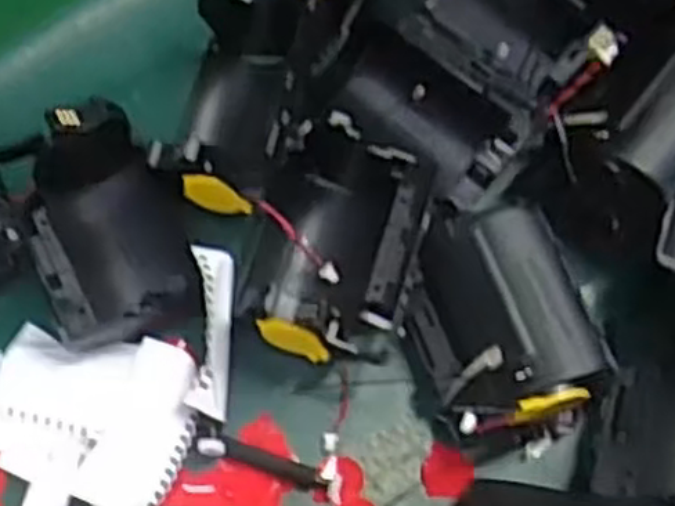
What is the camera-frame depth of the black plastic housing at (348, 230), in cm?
32.9
